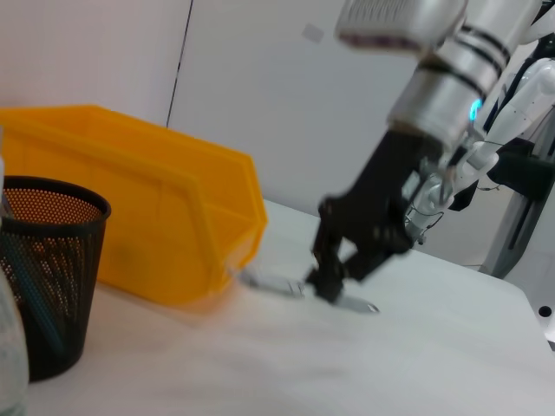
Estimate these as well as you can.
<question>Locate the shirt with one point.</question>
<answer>Not in view</answer>
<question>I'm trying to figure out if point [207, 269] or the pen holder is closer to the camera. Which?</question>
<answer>The pen holder</answer>
